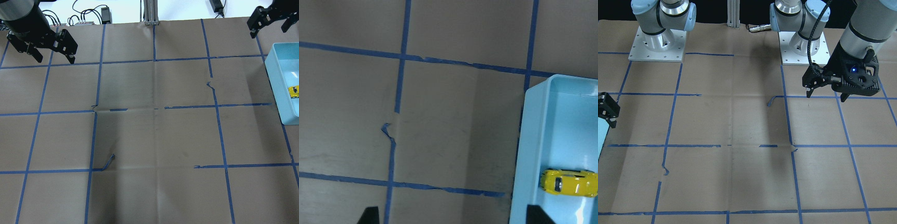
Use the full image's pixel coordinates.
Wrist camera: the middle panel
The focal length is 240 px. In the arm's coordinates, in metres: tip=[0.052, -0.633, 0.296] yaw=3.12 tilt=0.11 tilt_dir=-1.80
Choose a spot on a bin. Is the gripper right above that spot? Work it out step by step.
Bin: pixel (520, 171)
Spot straight below the gripper: (436, 157)
Error right in the picture ≈ 0.151 m
Error up in the picture ≈ -0.026 m
Picture right, in the arm's axes = (cos(yaw), sin(yaw)) = (cos(3.12), sin(3.12)) = (-1.000, 0.022)
Picture up, in the arm's axes = (-sin(yaw), cos(yaw)) = (-0.022, -1.000)
Move = error right × picture right + error up × picture up = 0.151 × (-1.000, 0.022) + (-0.026) × (-0.022, -1.000) = (-0.150, 0.029) m
Target = tip + move = (0.052, -0.633) + (-0.150, 0.029) = (-0.098, -0.604) m
Distance to move = √((-0.150)² + 0.029²) = 0.153 m
Lined up (within 0.02 m)? 0.153 ≥ 0.02, so no
